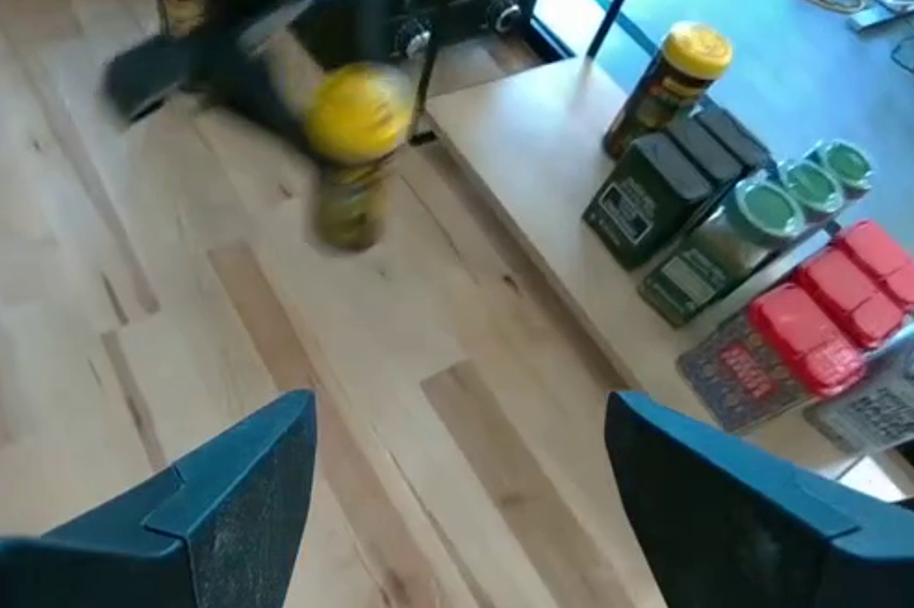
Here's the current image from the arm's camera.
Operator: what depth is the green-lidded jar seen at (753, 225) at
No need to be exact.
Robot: 0.34m.
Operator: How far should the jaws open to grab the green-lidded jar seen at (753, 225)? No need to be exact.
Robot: 0.04m.
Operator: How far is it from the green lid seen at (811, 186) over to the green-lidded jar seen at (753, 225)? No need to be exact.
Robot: 0.06m.
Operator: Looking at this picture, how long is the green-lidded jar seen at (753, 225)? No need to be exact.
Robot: 0.11m.
